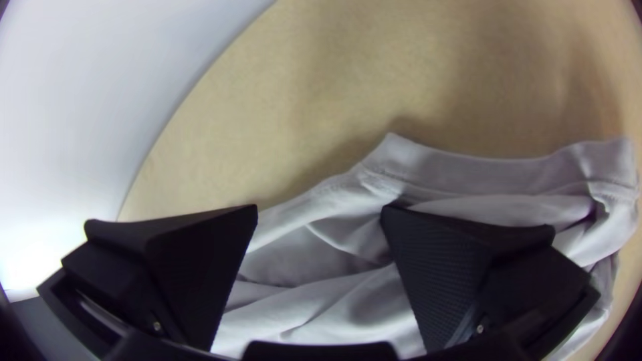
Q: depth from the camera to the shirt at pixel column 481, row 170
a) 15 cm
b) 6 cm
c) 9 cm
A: c) 9 cm
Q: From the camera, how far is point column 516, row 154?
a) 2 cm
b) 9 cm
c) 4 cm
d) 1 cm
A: b) 9 cm
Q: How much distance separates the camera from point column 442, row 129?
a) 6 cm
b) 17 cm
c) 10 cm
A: c) 10 cm
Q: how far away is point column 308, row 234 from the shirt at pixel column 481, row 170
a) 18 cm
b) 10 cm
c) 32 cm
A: b) 10 cm
